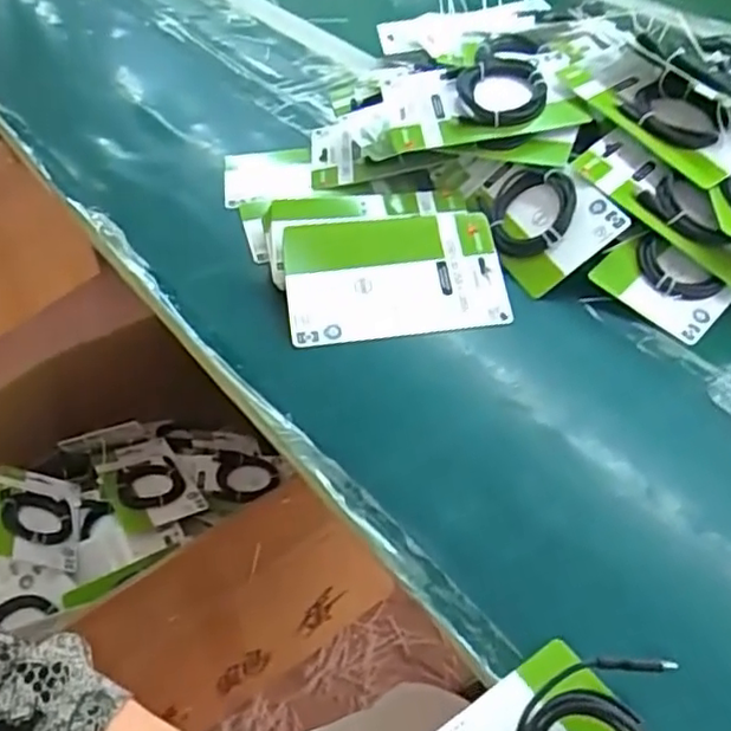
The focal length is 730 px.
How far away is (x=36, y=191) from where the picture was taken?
1.537 m

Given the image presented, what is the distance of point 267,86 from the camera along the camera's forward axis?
3.129 feet

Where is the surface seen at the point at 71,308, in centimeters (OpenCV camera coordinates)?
(-77.9, -15.2, 193.6)

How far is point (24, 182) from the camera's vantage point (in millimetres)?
1513

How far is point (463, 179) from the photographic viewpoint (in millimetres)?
719

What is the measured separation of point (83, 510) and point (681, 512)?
2.318 feet

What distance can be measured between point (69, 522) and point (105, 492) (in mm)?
72

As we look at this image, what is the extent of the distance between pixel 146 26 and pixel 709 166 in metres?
0.851

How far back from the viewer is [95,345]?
96.6cm

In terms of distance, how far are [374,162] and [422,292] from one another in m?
0.207

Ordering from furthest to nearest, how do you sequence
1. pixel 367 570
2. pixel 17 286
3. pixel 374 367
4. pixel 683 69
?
1. pixel 17 286
2. pixel 367 570
3. pixel 683 69
4. pixel 374 367

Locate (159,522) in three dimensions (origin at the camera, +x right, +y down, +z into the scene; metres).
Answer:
(-0.250, 0.189, 0.883)

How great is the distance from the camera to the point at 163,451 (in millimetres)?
1017

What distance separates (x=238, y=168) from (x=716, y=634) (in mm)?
628

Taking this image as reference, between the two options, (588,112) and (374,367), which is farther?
(588,112)

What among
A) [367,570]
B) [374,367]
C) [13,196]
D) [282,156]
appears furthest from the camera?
[13,196]

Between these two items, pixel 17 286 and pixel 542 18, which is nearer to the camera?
pixel 542 18

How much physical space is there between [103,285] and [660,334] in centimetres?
156.8

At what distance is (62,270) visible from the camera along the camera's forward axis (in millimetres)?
1709

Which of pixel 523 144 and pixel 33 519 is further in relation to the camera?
pixel 33 519

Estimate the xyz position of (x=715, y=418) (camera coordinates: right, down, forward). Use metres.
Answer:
(0.257, 0.039, 0.538)

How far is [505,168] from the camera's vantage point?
27.27 inches

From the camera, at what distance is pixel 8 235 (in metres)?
1.591
